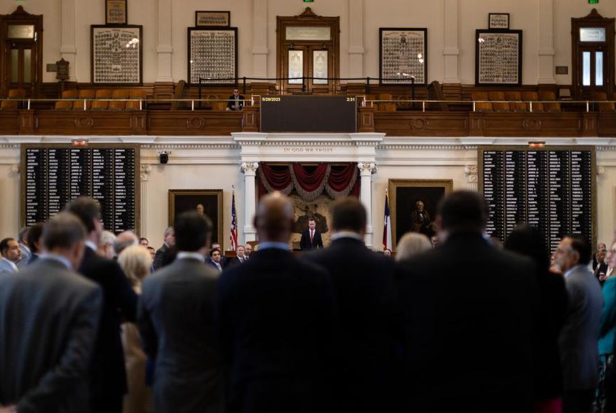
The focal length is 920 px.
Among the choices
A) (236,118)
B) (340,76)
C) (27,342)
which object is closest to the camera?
(27,342)

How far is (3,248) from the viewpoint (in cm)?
957

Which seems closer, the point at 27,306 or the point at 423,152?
the point at 27,306

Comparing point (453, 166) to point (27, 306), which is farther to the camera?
point (453, 166)

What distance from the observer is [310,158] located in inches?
781

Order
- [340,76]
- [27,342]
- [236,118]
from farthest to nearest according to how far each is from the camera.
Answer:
[340,76], [236,118], [27,342]

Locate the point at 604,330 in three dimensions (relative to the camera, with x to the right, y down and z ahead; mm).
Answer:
(2310, 968, 7146)

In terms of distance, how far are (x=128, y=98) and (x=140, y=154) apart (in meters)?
2.76

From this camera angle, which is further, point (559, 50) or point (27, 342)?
point (559, 50)

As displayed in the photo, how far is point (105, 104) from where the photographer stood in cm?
2126

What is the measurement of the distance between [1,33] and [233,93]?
21.6 ft

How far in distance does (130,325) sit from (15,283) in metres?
1.49

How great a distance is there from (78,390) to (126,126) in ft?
53.8

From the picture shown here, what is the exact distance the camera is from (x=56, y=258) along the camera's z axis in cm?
427

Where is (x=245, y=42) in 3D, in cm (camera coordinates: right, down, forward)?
(-162, -428, 2396)

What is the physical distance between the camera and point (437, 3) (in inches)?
950

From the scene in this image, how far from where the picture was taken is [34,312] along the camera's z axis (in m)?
4.14

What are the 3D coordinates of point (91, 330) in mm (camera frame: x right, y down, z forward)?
(-990, 567, 4189)

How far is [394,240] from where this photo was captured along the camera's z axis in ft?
67.7

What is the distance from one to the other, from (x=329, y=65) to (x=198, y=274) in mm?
19883

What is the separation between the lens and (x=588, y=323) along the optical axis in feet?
20.4

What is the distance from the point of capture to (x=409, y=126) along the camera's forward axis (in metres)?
20.6

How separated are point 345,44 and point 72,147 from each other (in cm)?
792
